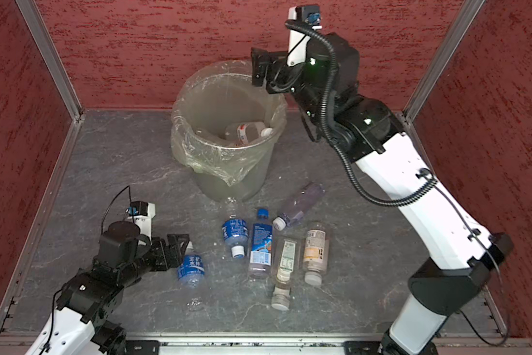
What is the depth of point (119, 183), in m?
1.045
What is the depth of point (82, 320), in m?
0.536
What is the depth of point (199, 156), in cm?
79.6
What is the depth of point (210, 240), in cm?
93.7
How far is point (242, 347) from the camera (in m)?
0.787
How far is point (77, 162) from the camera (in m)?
1.105
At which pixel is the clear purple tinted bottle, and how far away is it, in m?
(313, 193), 1.015 m
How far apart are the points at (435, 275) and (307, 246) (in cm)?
43.3
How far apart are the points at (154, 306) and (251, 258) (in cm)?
25.7
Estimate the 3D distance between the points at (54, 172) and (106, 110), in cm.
27.2
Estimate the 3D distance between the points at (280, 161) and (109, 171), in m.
0.536
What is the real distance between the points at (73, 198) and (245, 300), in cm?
57.2
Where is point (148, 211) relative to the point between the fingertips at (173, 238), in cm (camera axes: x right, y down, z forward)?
-4.3, -7.7, -7.5
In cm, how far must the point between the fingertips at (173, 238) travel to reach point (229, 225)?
15.5
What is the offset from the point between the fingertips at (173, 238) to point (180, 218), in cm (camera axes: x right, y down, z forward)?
-0.7, -1.3, 16.5
